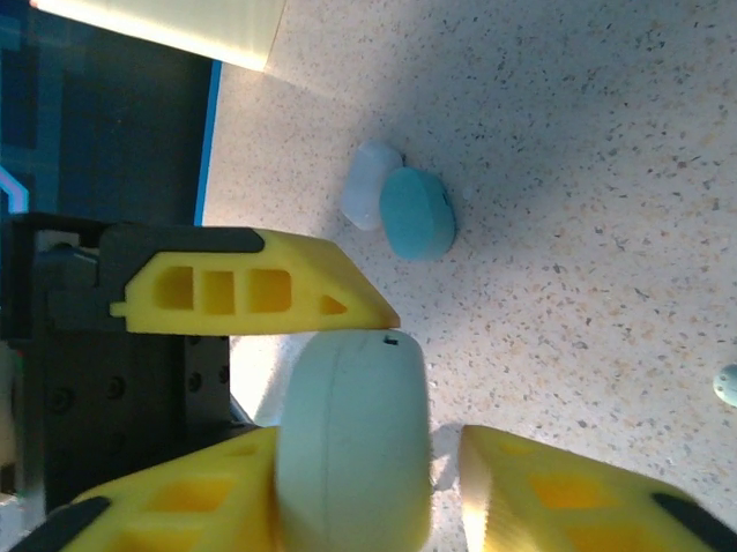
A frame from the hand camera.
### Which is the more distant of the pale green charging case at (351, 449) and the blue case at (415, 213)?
The blue case is deeper.

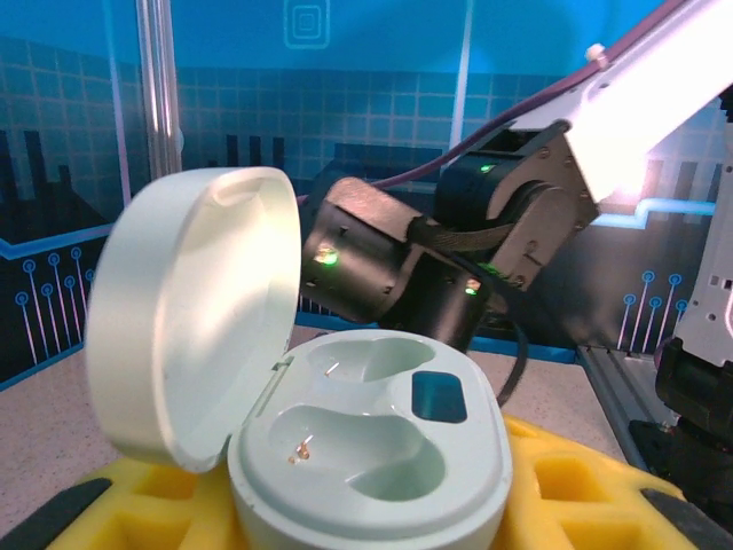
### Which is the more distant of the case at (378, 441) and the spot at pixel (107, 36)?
The spot at pixel (107, 36) is deeper.

